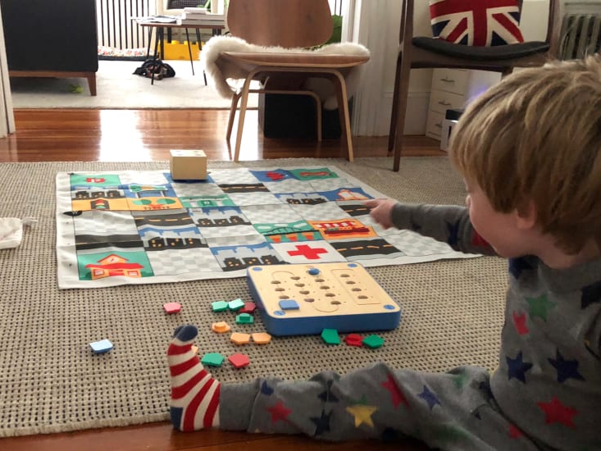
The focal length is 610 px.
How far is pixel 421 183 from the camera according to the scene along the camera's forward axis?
2.11m

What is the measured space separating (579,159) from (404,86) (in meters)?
1.71

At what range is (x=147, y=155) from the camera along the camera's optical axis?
2304 mm

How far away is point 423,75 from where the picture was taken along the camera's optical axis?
304 cm

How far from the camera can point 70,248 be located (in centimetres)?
138

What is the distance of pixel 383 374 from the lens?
84 cm

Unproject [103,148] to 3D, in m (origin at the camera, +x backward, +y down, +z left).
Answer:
(-2.37, -0.30, 0.77)

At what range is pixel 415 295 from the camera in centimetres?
127

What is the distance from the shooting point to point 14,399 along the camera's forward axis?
2.79 ft

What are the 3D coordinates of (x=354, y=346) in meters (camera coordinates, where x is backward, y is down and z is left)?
(-1.06, 0.21, -0.09)

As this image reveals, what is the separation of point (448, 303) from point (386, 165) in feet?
3.92

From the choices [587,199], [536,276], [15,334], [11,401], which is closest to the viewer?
[587,199]

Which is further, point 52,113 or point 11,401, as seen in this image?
point 52,113

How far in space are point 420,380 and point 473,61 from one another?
159 cm

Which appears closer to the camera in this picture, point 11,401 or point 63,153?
point 11,401

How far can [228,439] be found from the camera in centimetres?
82

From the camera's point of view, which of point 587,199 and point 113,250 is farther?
point 113,250

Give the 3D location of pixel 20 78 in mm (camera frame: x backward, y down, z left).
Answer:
(-3994, -974, 1850)

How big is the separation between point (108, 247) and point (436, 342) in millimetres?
764

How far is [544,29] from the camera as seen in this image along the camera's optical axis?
110 inches

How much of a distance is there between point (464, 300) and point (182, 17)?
354 cm

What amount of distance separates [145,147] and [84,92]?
1510 millimetres

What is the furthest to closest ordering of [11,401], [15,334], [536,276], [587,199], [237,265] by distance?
[237,265] → [15,334] → [11,401] → [536,276] → [587,199]
